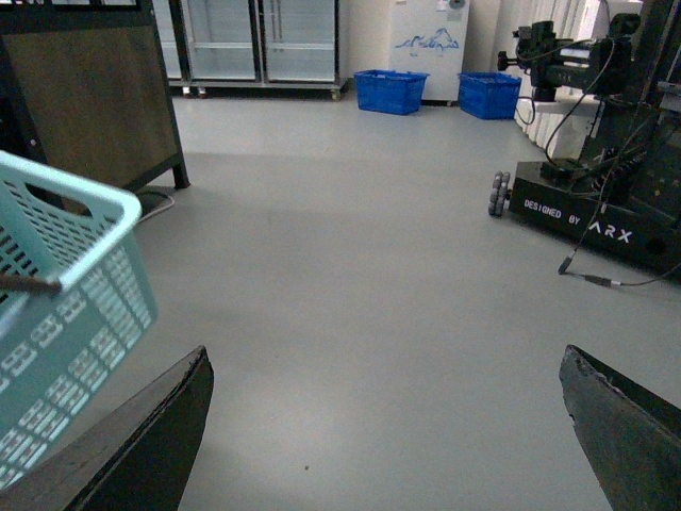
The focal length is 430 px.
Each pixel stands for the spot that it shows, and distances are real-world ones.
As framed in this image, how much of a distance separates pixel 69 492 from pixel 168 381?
26 millimetres

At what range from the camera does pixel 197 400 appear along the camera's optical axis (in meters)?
0.091

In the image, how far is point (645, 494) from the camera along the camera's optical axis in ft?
0.248

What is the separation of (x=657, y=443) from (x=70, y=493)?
0.094 m

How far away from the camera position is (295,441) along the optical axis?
0.714 m

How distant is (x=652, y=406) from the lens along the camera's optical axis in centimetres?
7.7

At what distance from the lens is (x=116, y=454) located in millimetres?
67

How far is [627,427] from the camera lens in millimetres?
78

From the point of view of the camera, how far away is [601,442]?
0.085m

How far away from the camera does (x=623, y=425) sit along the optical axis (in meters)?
0.079

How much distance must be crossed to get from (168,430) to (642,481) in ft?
0.287

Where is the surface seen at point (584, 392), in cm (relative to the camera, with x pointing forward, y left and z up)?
(8.9, -5.2, -2.8)

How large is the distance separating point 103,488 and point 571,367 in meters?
0.095

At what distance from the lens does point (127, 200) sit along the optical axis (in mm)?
465

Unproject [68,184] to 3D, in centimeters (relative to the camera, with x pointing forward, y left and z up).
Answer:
(47.5, 30.8, 8.6)

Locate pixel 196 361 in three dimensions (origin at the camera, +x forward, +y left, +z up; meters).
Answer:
(0.093, 0.032, -0.022)
